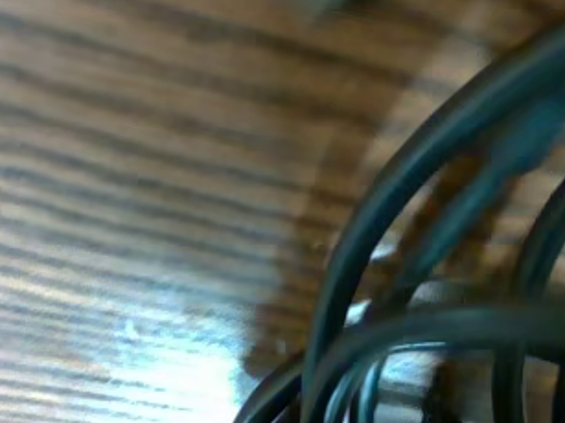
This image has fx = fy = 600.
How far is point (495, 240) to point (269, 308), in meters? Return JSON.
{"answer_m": 0.032}

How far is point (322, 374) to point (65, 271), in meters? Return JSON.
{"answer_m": 0.037}

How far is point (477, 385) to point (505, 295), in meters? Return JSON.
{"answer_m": 0.019}

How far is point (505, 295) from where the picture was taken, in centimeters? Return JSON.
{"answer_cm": 7.7}

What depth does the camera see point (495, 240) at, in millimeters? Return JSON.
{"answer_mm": 73}

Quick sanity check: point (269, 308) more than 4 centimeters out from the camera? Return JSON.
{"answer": true}

